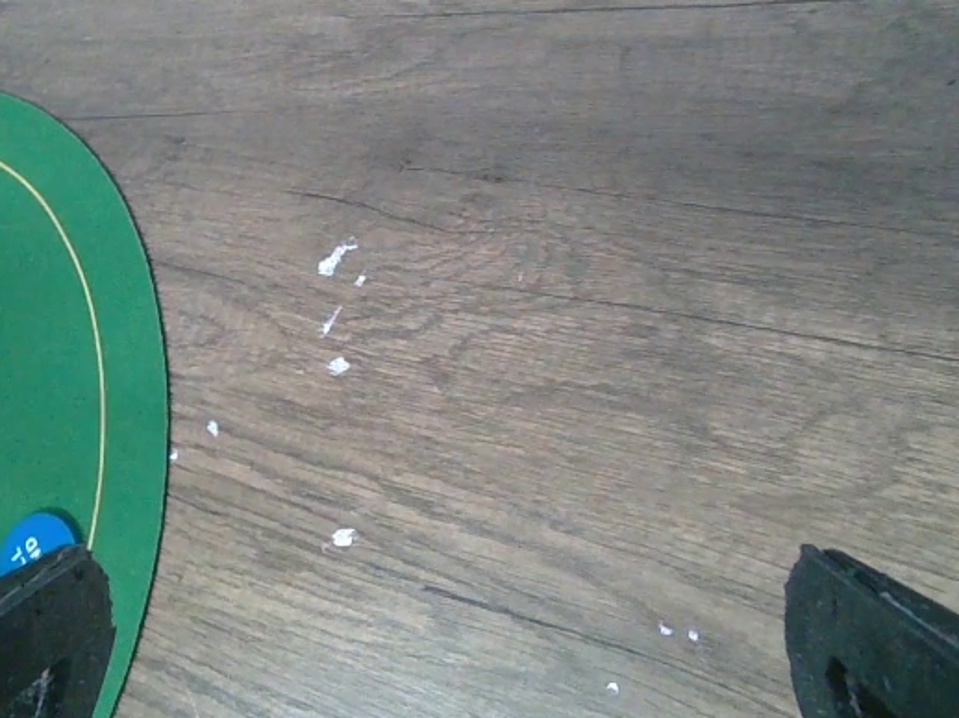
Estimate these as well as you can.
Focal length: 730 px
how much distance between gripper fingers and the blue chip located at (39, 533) approx. 29.4 cm
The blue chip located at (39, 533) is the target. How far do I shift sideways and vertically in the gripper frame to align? left 18.2 cm; down 14.7 cm
